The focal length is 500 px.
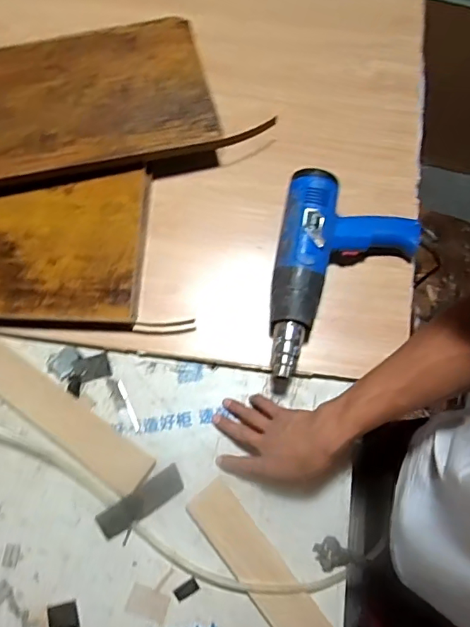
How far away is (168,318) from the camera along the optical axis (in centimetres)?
69.5

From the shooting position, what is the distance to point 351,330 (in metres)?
0.69

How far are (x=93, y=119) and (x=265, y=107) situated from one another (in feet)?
0.88

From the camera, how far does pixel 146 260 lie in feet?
2.35

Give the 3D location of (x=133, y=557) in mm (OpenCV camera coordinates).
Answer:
(-127, 307, 629)

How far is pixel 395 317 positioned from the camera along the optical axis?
697mm

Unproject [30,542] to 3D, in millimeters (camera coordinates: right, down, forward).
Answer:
(-260, 291, 637)

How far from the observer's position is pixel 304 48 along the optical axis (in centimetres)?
84.2

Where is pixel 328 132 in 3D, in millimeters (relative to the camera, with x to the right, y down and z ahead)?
(146, -284, 787)

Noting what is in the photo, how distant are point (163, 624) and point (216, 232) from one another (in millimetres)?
518

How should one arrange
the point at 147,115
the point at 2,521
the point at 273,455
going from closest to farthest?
the point at 273,455 → the point at 2,521 → the point at 147,115

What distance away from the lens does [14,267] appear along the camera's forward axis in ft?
2.24

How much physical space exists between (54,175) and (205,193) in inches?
8.48

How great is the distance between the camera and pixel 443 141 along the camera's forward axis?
1.67m

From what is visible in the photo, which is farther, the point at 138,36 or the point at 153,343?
the point at 138,36

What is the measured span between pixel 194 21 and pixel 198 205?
12.67 inches

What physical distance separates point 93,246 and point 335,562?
1.693ft

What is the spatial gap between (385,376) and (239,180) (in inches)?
15.28

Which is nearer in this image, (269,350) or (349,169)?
(269,350)

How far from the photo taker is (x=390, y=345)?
2.240 ft

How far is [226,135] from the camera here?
0.72 meters

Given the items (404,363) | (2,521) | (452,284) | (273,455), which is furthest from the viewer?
(452,284)

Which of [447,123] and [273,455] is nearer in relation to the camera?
[273,455]
